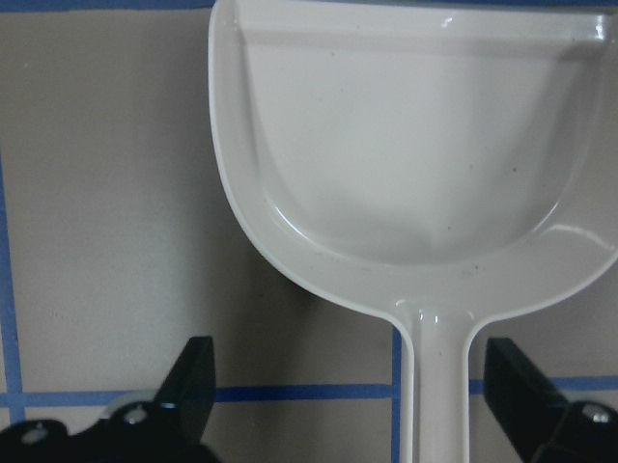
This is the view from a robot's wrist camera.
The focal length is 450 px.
**Question:** If you measured straight from the point at (351, 135) to the point at (600, 313) with a ruler, what would you get?
**Answer:** 189 millimetres

**Question:** How far are the point at (105, 254) and the point at (501, 278) from each other?
**Answer:** 226 millimetres

**Question:** Between the point at (233, 226) and the point at (99, 286), what's the distance?
**Answer:** 89 millimetres

**Question:** Of the two, the point at (491, 307) and the point at (99, 286), which is closest to the camera?
**Answer:** the point at (491, 307)

**Question:** Looking at this photo, what's the depth of the point at (600, 313)?
**Answer:** 279 millimetres

